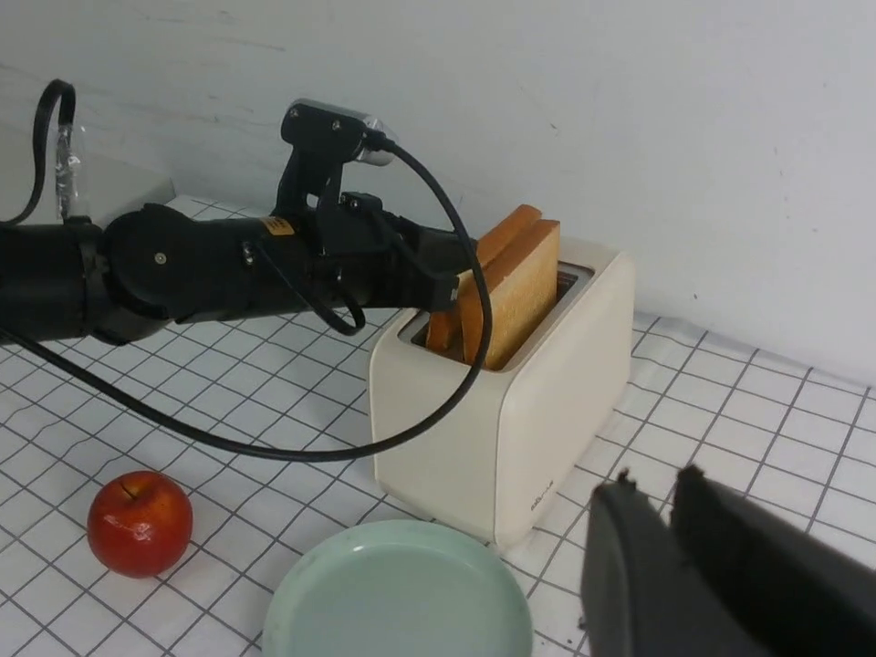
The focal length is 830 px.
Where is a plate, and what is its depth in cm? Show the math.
Position in the image: (399, 591)
Edge pixels: (278, 588), (518, 588)
Size in the image = 518 - 278 = 240 px
Actual size ~ 17.7 cm
Depth = focal length * actual size / size in the image = 830 * 17.7 / 240 = 61.2 cm
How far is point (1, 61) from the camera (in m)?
1.338
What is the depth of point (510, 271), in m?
0.556
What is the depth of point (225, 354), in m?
0.924
